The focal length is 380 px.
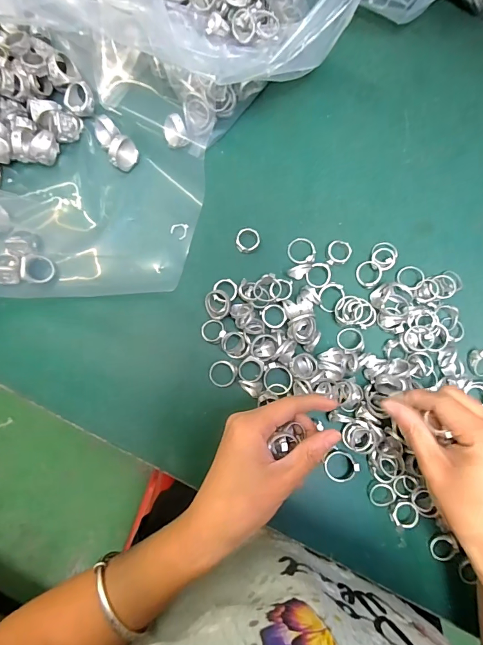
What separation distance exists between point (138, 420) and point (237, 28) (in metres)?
0.340

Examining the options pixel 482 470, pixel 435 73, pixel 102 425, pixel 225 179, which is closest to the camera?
pixel 482 470

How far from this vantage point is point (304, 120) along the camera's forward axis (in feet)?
1.228

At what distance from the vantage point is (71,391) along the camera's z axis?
324mm

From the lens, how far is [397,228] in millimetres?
368

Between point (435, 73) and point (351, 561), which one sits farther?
point (435, 73)

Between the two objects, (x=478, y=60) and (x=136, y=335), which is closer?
(x=136, y=335)

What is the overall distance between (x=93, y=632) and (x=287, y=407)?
0.202m

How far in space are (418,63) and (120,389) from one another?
446 mm

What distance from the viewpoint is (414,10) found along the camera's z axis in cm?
36.7

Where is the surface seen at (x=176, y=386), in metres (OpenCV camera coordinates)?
(-0.057, 0.057, 0.334)

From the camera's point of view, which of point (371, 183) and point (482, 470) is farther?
point (371, 183)

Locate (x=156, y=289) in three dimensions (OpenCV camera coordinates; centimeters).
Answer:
(-7.6, -3.0, 33.9)

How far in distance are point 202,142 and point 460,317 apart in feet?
0.967

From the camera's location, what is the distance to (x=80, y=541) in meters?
0.956

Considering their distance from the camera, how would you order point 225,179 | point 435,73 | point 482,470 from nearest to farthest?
point 482,470 → point 225,179 → point 435,73

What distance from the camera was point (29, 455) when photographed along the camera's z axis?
969 millimetres

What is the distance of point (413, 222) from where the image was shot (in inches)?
14.57

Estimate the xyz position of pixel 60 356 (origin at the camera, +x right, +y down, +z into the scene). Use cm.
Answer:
(-15.7, 2.9, 32.7)

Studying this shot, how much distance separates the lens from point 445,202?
37.6cm

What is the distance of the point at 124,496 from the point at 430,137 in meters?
1.035

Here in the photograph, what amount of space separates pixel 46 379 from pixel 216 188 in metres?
0.227

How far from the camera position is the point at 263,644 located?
17.7cm
